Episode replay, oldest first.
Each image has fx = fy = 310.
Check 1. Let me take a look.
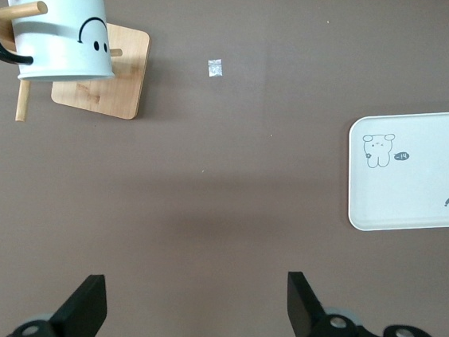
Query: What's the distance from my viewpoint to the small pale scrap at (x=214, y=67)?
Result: 562 mm.
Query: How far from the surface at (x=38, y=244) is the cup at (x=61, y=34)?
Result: 496 mm.
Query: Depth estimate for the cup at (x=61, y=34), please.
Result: 281 mm.
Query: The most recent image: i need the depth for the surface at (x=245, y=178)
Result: 596 mm.
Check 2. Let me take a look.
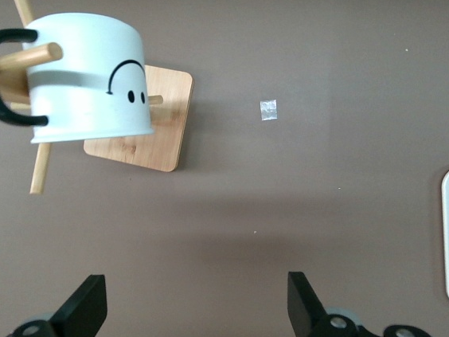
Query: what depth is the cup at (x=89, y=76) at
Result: 210 mm.
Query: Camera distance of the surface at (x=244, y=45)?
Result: 475 mm.
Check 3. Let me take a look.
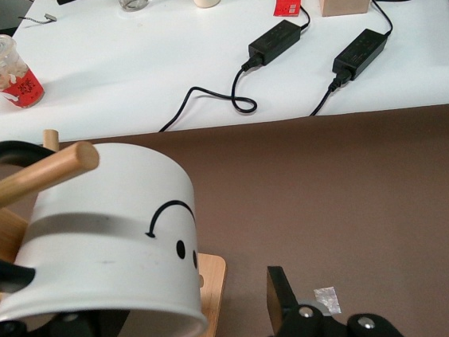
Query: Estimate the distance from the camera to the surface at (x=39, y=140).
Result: 572 mm.
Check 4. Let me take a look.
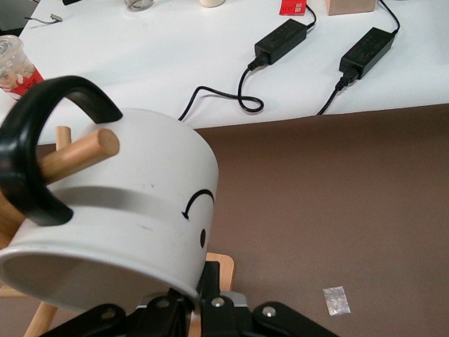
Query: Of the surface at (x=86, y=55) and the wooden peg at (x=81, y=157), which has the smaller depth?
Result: The wooden peg at (x=81, y=157).
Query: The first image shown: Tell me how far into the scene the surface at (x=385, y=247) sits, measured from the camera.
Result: 618 mm.
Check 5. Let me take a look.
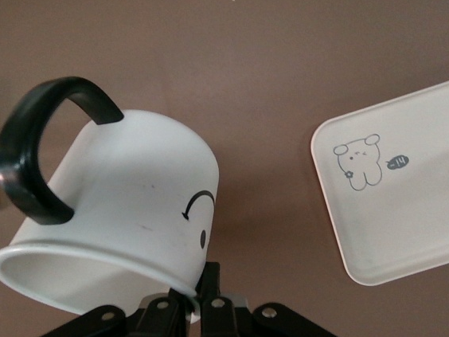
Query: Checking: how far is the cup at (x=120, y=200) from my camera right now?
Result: 122 mm.
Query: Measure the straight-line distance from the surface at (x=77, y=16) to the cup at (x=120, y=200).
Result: 337 mm.
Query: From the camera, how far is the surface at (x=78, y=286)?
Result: 167 mm.
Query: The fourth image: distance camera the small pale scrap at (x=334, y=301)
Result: 365 mm.
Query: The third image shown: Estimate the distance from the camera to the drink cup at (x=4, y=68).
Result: 552 mm.
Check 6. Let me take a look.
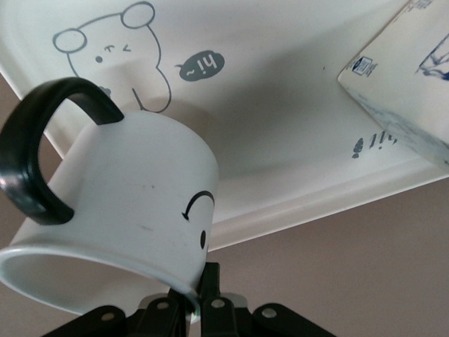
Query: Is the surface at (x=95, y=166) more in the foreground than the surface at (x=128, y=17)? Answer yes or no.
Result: Yes.
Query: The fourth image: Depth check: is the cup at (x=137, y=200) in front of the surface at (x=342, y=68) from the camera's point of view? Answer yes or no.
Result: Yes.
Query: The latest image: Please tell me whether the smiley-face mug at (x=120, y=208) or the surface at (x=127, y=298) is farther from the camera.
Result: The surface at (x=127, y=298).
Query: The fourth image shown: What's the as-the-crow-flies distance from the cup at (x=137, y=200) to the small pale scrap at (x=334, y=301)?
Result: 329 mm.
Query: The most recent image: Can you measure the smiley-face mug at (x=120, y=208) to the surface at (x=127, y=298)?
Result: 82 mm.
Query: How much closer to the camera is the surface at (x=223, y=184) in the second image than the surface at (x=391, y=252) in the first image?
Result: 125 mm.
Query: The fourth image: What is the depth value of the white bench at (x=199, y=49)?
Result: 658 mm.
